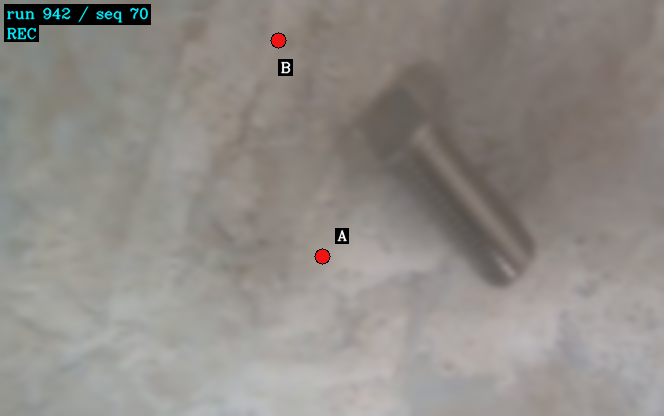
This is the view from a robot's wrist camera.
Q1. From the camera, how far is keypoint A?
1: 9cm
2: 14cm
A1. 2

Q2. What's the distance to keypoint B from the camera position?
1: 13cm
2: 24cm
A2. 1

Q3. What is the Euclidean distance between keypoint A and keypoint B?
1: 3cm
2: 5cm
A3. 2

